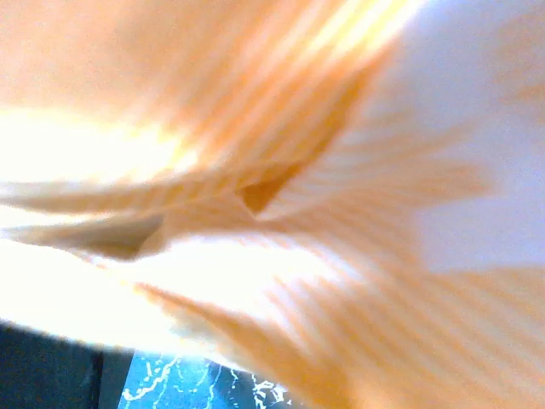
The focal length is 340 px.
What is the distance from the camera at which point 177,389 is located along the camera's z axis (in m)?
0.392

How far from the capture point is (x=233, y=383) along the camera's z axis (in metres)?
0.381

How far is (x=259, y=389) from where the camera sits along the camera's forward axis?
0.369 meters

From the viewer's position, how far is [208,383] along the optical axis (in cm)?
38.8
